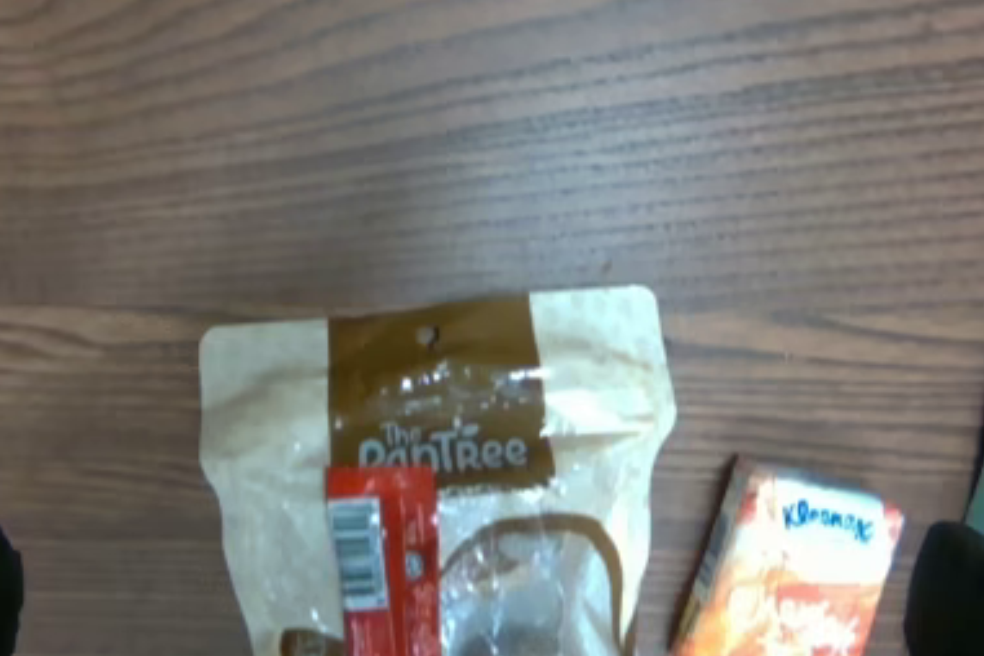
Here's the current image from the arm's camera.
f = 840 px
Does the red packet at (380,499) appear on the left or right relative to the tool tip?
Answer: left
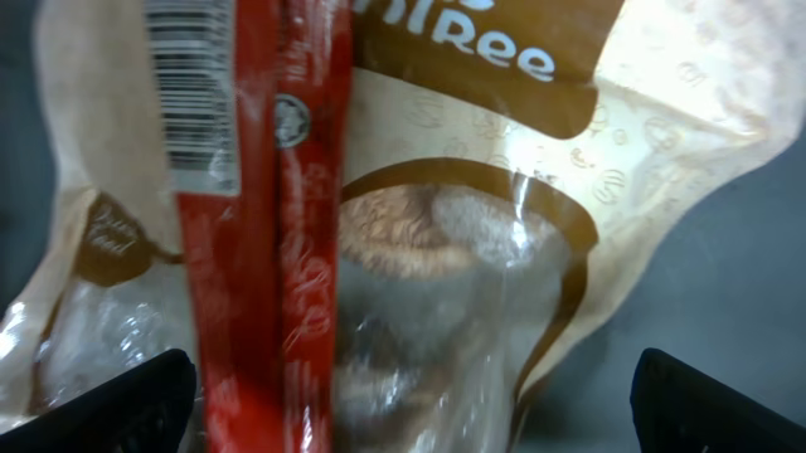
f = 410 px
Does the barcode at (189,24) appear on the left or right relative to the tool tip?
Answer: left
